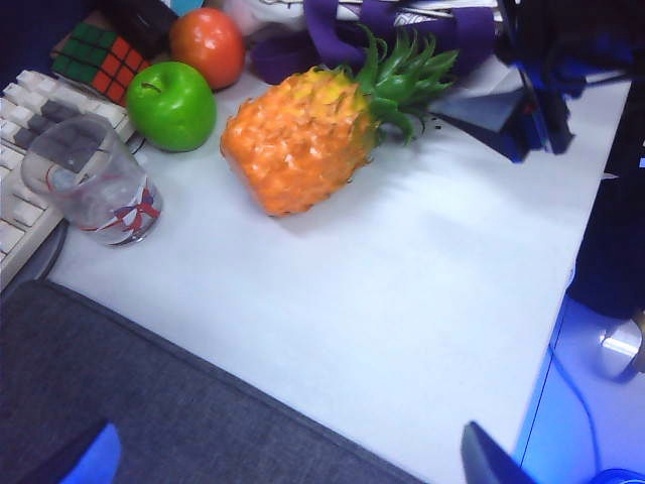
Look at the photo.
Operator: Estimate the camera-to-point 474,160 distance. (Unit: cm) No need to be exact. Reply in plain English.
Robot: Depth: 41 centimeters.
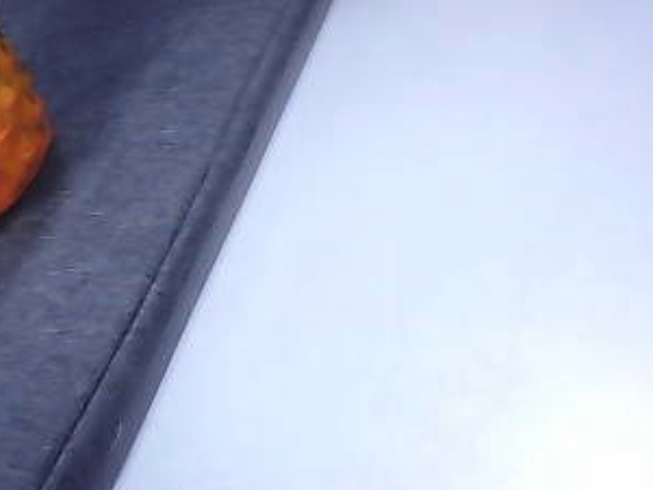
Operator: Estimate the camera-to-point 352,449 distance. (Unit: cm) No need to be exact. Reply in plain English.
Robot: Depth: 30 centimeters.
